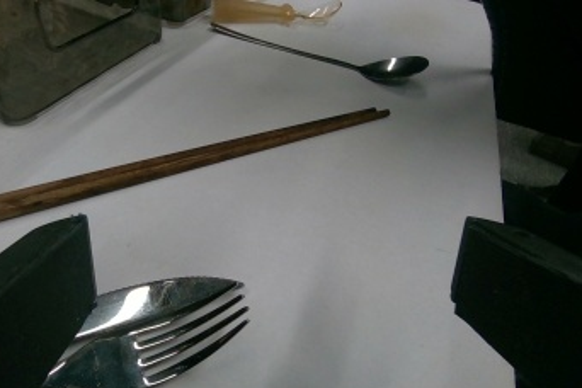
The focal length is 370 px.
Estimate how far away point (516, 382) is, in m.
0.14
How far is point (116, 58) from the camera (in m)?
0.26
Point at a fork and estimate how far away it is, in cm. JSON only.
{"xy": [106, 371], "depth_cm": 12.7}
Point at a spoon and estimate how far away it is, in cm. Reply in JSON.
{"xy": [392, 70], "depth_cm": 28.9}
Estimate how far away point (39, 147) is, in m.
0.20
